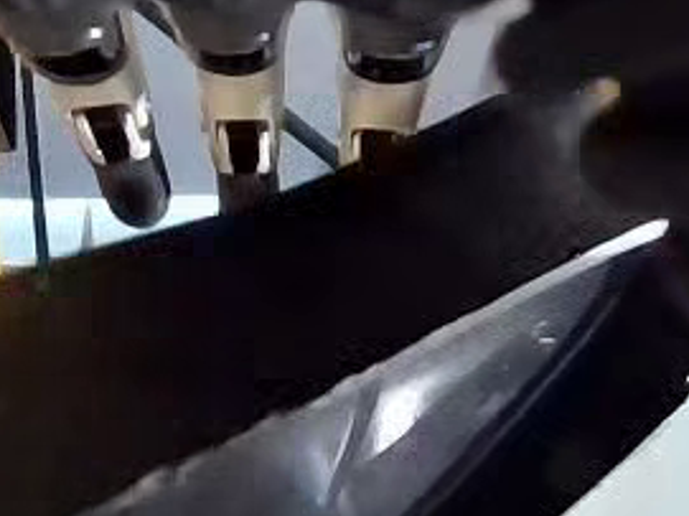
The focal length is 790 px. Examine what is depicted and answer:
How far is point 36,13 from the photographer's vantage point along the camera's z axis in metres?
0.10

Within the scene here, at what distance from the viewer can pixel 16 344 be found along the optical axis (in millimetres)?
103

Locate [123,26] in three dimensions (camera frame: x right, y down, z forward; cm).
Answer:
(-3.0, -3.1, 11.5)

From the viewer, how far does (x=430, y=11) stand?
78 mm

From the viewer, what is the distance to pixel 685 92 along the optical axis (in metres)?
0.07

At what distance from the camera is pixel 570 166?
0.513ft

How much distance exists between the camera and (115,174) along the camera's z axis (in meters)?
0.15

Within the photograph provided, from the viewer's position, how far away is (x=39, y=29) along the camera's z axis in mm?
102

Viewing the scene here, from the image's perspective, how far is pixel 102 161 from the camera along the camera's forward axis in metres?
0.15

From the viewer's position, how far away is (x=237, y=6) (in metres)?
0.09

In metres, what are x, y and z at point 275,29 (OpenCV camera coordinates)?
(-0.009, -0.029, 0.112)
